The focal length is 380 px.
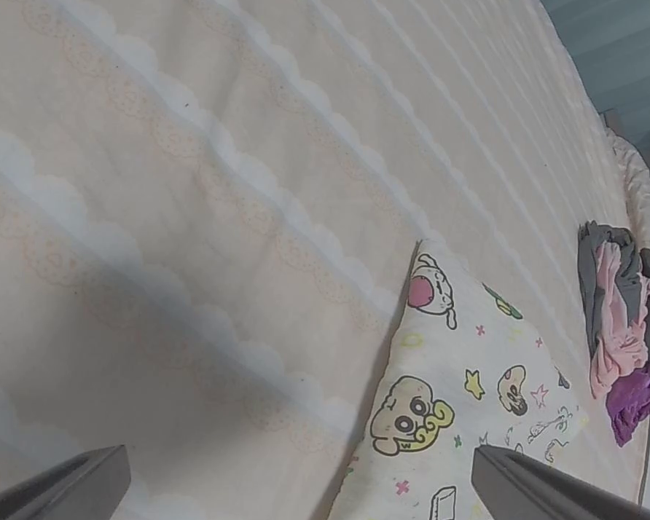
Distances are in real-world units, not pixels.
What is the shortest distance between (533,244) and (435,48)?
24.4cm

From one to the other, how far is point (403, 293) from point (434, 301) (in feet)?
0.079

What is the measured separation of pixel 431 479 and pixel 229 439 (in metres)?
0.106

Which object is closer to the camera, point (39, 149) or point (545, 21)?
point (39, 149)

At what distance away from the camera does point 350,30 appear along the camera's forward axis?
26.7 cm

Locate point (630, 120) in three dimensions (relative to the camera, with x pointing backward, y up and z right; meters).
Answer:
(-1.386, 0.629, 1.378)

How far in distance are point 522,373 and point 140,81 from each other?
31.8cm

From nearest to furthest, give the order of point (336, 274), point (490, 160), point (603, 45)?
point (336, 274) → point (490, 160) → point (603, 45)

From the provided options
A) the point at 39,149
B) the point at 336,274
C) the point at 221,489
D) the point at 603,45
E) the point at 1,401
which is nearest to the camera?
the point at 1,401

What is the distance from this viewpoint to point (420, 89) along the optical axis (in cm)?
31.5

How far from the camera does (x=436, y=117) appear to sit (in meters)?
0.322

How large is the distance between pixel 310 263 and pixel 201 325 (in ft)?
0.227

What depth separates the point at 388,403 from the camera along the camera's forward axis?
0.185m

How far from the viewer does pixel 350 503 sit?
0.160 m

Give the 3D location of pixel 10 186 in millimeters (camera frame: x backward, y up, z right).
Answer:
(-115, 29, -119)

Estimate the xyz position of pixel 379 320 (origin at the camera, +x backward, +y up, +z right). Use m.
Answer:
(-0.227, -0.036, 0.033)

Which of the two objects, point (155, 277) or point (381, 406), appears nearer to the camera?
point (155, 277)

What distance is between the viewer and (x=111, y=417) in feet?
0.408

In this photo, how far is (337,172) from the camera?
22.8cm

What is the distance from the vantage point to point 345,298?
213mm

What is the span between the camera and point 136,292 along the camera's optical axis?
141 millimetres

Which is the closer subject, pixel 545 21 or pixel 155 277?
pixel 155 277

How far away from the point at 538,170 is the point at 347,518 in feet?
1.653
